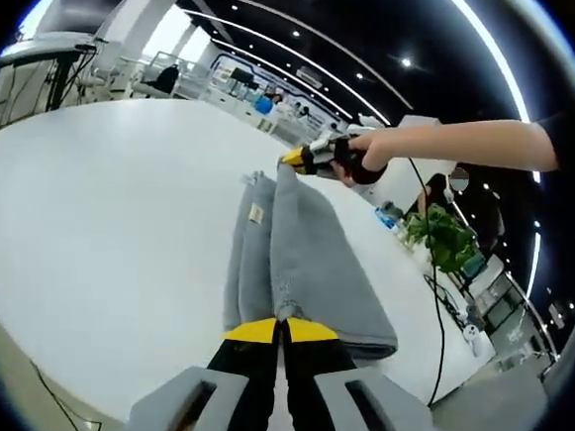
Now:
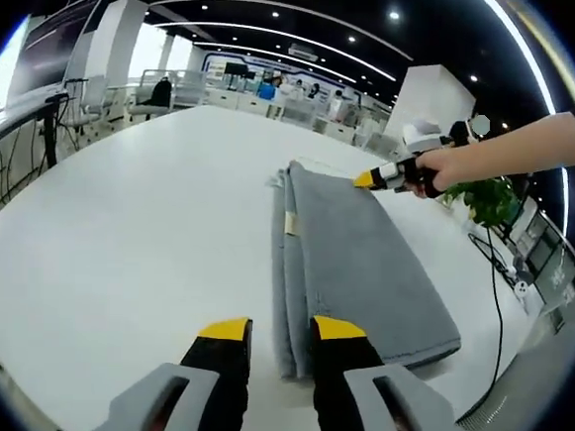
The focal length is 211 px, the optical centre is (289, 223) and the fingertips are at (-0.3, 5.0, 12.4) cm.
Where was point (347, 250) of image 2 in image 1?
[306, 247]
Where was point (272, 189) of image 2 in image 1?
[245, 185]
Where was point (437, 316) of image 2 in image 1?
[376, 317]
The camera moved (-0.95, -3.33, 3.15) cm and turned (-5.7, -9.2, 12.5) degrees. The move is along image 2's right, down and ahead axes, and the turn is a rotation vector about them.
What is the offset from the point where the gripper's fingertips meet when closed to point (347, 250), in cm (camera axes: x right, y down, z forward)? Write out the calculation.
In image 1: (306, 247)
Lens distortion: small
Without the rotation = (306, 247) rotated by (5.7, 9.2, -12.5) degrees = (343, 218)
Parallax in y = 218 − 250 = -32 px
Pixels from centre = 218 − 223 = -5 px
Depth = (focal length × move down − pixels from centre × move ahead) / parallax = (211 × (-3.33) − (-5) × 3.15) / (-32) = (-702.63 − (-15.75)) / (-32) = -686.88 / (-32) = 21.5 cm
Right of the camera ≈ 6.1 cm
Down from the camera ≈ 2.8 cm
From the fingertips = (right, down, depth) − fingertips = (6.1, 2.8, 21.5) − (-0.3, 5.0, 12.4) = (6.4, -2.2, 9.1) cm
Between the fingers? no
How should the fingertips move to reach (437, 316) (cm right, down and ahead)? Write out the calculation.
In image 1: (376, 317)
Lens distortion: too large to triangulate
Depth ≈ 15.4 cm
Right of the camera ≈ 14.6 cm
Down from the camera ≈ 9.2 cm
From the fingertips = (right, down, depth) − fingertips = (14.6, 9.2, 15.4) − (-0.3, 5.0, 12.4) = (14.9, 4.2, 3.0) cm
Between the fingers? no
